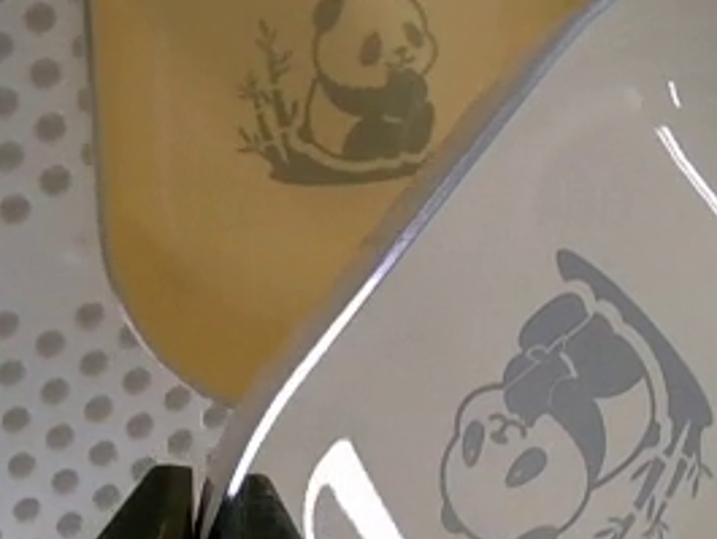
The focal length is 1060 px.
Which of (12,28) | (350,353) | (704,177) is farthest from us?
(12,28)

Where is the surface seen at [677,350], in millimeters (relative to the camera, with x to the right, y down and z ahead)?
(57, 15, 195)

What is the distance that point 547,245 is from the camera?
0.180 meters

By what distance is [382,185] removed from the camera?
0.915 ft

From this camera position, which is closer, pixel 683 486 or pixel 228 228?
pixel 683 486

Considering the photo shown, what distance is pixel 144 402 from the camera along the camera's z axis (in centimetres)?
26.6

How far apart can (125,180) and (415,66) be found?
80mm

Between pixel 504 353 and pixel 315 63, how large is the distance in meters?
0.113

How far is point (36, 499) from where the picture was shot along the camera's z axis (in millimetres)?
258

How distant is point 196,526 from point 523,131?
84 mm

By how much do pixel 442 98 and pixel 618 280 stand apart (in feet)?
0.353

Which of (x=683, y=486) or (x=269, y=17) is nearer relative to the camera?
(x=683, y=486)

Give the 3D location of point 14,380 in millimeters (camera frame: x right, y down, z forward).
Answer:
(-84, 27, 251)

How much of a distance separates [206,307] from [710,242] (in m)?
0.122

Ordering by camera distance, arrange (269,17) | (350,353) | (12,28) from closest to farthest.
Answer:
(350,353), (12,28), (269,17)

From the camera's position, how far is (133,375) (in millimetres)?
263

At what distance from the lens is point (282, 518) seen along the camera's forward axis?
0.118 m

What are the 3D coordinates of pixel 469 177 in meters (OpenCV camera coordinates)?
(0.017, -0.014, 0.172)

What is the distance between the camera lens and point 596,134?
17.9 cm

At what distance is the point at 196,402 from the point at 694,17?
0.503 ft

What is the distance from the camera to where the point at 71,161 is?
0.248m

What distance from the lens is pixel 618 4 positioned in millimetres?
172

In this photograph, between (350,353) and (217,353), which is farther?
(217,353)
